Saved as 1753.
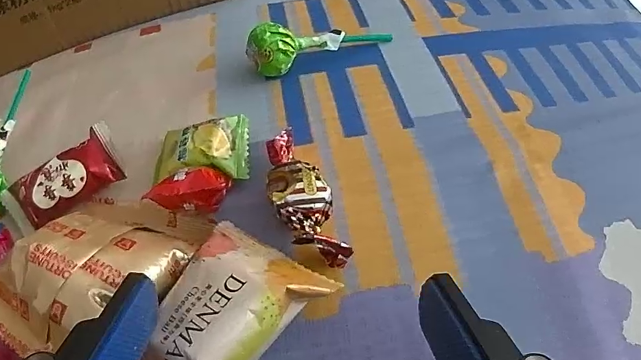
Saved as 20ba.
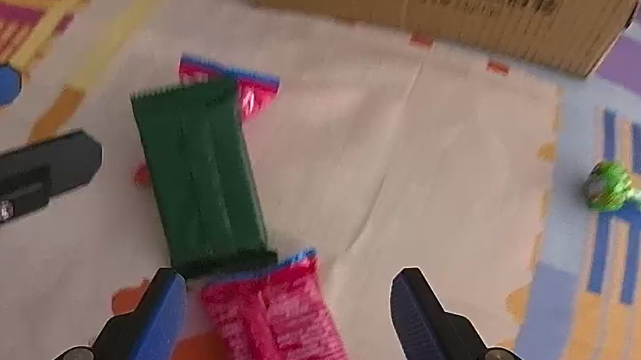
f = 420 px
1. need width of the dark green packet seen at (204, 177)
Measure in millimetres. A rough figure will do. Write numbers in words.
Forty-six millimetres
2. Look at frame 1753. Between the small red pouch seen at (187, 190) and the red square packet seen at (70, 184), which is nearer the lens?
The small red pouch
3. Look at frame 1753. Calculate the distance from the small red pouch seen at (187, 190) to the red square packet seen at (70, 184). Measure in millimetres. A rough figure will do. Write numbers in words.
Sixty-one millimetres
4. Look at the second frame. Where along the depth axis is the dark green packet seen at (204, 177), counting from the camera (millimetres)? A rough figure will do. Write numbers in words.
One hundred eighty-three millimetres
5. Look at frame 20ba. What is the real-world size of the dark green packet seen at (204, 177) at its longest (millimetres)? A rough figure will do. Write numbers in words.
Eighty-five millimetres
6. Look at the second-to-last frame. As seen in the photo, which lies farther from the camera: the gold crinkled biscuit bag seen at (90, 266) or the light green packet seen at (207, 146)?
The light green packet
